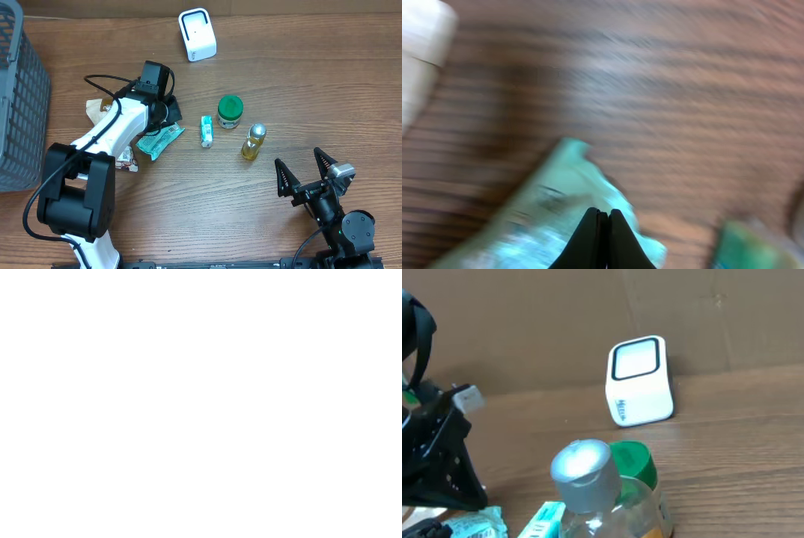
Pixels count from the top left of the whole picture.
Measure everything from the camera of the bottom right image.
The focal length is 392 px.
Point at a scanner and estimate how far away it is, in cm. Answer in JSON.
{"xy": [638, 380], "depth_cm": 53.4}
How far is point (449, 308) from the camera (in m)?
0.802
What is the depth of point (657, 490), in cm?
33.1
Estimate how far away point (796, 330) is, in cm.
56.9
